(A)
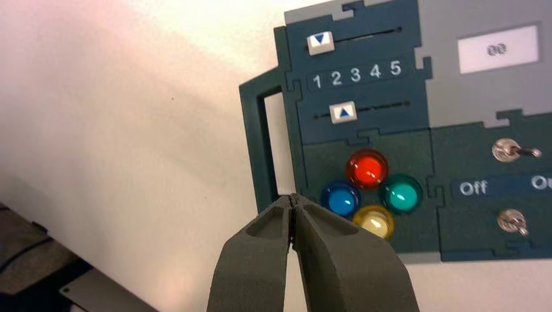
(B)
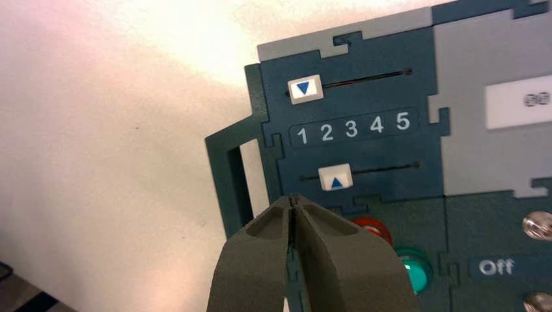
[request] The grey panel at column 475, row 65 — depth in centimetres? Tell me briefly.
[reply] About 15.2 cm.
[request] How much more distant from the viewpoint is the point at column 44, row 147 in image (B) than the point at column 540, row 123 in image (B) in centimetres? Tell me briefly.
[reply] Roughly 16.8 cm.
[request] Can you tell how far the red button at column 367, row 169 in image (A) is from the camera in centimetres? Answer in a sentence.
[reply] It's roughly 21.5 cm from the lens.
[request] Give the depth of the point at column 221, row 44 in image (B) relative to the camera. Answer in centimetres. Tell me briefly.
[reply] Looks like 25.9 cm.
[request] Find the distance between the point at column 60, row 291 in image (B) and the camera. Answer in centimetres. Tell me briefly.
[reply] Close to 36.5 cm.
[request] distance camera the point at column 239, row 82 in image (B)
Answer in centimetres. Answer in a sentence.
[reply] I'd estimate 26.3 cm.
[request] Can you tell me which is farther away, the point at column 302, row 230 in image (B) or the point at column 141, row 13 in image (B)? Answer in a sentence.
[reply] The point at column 141, row 13 in image (B) is the more distant one.
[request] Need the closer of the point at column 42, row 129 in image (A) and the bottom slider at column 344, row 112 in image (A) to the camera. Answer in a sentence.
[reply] I'd say the bottom slider at column 344, row 112 in image (A).
